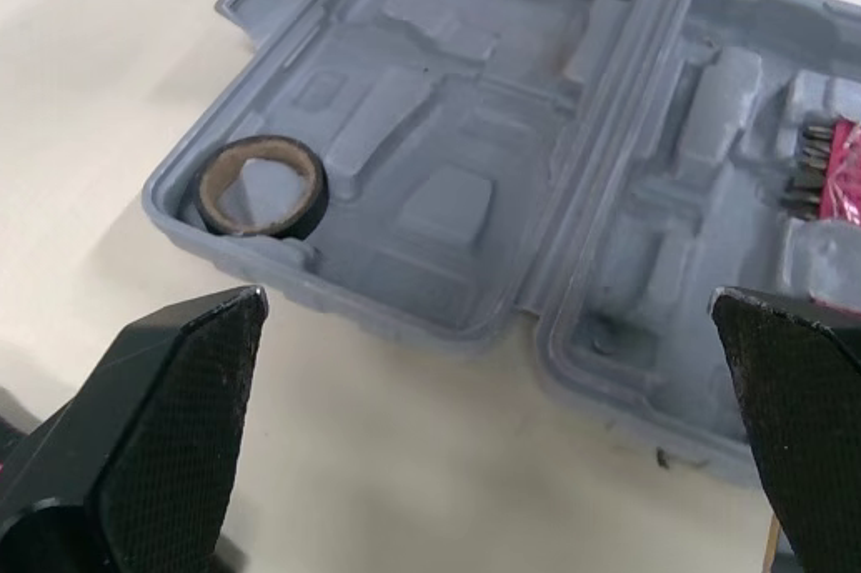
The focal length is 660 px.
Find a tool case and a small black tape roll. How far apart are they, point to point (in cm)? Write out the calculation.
Tool case: at (553, 135), depth: about 23.6 cm
Small black tape roll: at (220, 172), depth: about 22.0 cm
Offset in the image plane: about 11.6 cm
Depth offset = 23.6 - 22.0 = 1.6 cm
Distance = sqrt(offset in the image plane^2 + depth offset^2) = sqrt(11.6^2 + 1.6^2) = 11.7 cm
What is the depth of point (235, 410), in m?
0.088
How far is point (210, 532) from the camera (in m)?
0.077
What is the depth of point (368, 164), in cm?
22.1
